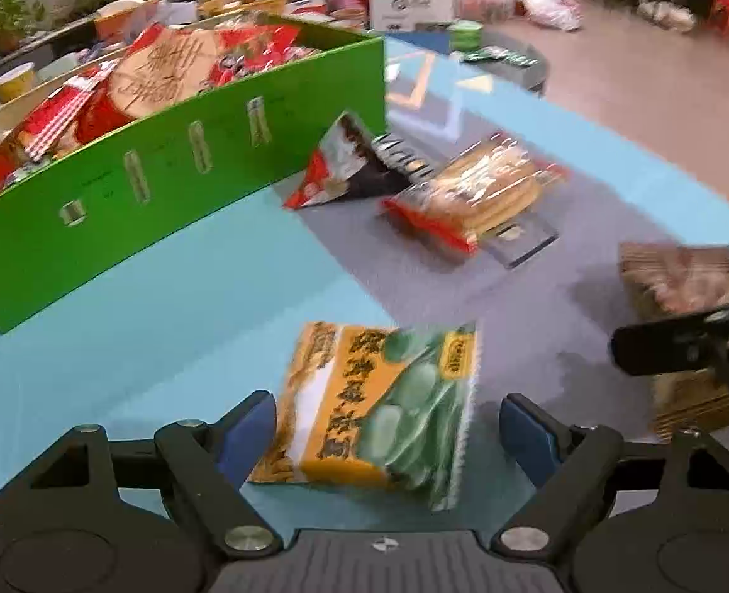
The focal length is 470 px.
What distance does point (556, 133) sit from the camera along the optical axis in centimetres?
30.1

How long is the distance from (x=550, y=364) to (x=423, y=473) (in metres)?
0.071

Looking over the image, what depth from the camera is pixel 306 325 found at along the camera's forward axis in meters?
0.183

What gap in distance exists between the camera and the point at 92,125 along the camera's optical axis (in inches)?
9.98

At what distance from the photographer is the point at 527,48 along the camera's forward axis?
3.243ft

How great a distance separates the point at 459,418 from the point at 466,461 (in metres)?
0.019

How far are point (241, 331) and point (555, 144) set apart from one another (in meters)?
0.237

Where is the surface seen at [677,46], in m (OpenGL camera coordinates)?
(2.129, 1.720, -2.361)

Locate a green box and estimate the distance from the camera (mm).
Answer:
[146, 172], 215 mm

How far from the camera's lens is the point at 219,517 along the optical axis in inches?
2.60

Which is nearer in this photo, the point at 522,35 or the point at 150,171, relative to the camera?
the point at 150,171

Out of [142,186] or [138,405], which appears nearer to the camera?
[138,405]

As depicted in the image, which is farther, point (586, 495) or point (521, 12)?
point (521, 12)

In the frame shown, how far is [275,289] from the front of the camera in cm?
21.1

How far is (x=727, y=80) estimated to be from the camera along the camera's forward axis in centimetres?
199.2

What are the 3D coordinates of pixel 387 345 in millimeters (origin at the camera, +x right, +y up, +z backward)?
(8, -17, -165)

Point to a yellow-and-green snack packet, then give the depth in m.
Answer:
(378,411), 0.148 m

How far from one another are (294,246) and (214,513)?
175 millimetres

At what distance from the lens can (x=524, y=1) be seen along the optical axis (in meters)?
2.357
